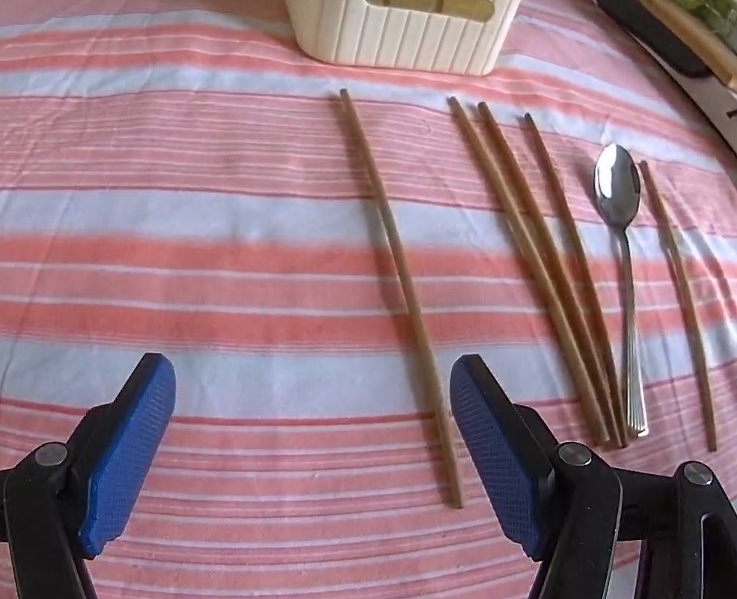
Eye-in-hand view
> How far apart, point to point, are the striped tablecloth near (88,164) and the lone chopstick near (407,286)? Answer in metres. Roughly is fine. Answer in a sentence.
The real-world distance between the striped tablecloth near (88,164) and the lone chopstick near (407,286) is approximately 0.17 m.
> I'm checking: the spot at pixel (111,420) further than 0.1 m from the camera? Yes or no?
no
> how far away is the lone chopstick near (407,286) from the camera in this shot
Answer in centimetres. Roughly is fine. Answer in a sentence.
The range from the camera to the lone chopstick near (407,286) is 20 cm.
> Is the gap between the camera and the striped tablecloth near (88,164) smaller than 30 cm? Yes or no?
yes
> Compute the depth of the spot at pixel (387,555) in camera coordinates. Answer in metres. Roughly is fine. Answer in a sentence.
The estimated depth of the spot at pixel (387,555) from the camera is 0.15 m.
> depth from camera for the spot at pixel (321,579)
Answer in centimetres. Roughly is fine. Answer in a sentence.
The spot at pixel (321,579) lies at roughly 14 cm from the camera.
